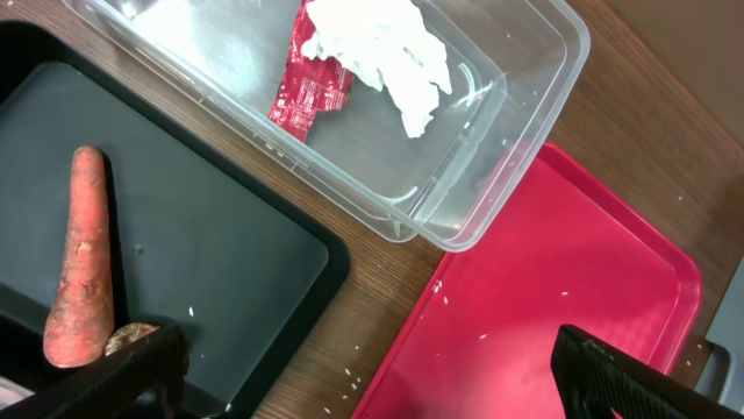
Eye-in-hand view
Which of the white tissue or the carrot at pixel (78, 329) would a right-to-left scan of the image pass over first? the white tissue
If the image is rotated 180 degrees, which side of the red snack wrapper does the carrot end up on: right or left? right
